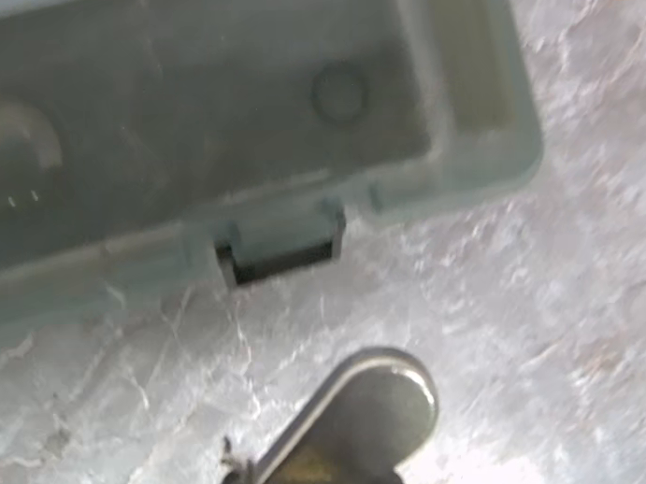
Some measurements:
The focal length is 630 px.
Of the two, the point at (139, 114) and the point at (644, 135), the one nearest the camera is the point at (139, 114).
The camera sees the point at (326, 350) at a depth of 17 cm.
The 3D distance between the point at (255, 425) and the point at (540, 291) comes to 8 cm.
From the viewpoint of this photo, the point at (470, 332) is 17 cm away.
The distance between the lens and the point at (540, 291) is 18 cm.
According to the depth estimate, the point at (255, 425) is 17 cm from the camera.
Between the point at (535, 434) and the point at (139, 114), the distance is 13 cm.
